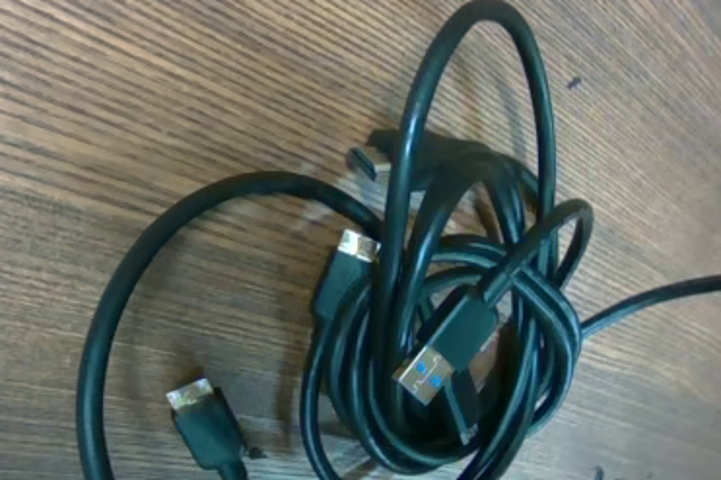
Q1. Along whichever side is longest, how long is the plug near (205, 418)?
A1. 2.5 centimeters

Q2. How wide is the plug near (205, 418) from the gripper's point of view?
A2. 1.5 centimeters

